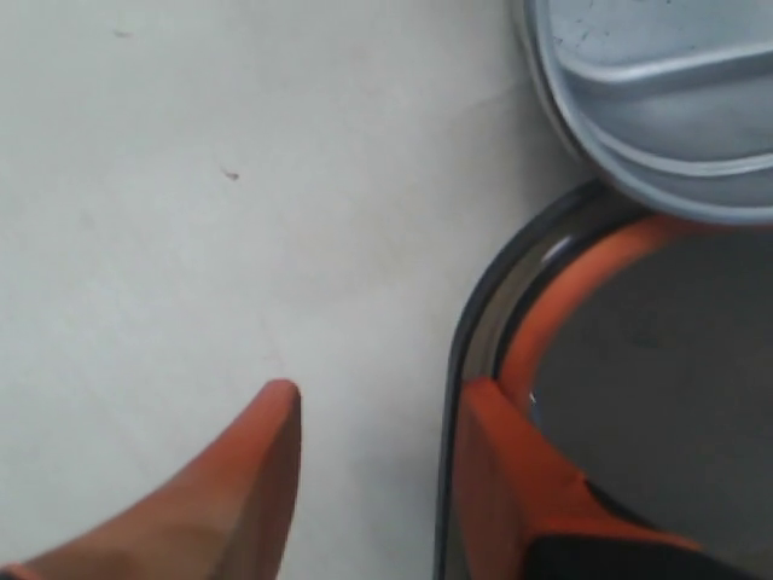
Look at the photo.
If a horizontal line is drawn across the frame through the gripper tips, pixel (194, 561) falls below it.
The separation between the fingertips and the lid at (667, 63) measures 0.096 m.
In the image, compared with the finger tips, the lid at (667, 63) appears higher.
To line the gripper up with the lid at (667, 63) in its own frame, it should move 0.061 m to the right and 0.067 m up.
